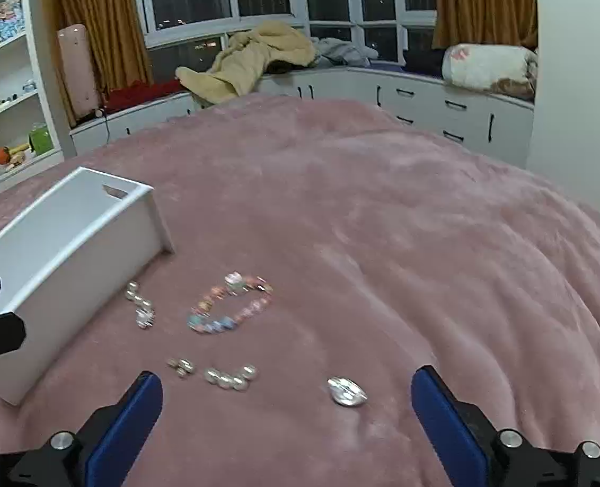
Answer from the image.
**Question:** Let me check the distance from the silver heart-shaped charm at (345, 391) to point (218, 131). [cm] Leave out the unit.
**Answer:** 59.5

**Question:** Which one is more distant from the lens: point (218, 131) or the silver heart-shaped charm at (345, 391)?
**Answer:** point (218, 131)

**Question:** In terms of depth, which comes first from the camera: point (273, 71) or point (306, 461)?
**Answer:** point (306, 461)

**Question:** For the log: distance between point (301, 135) and point (65, 318) (cm)? Leave out the unit.
**Answer:** 55.5

**Question:** How far from the camera would you say point (301, 135) is (cm)? Leave out the unit.
**Answer:** 66.6

**Question:** what is distance between point (306, 461) and point (60, 82)
[cm] Leave out the unit.
**Answer:** 195.6

**Question:** Okay, point (344, 338) versus point (60, 82): which one's closer to the camera?
**Answer:** point (344, 338)

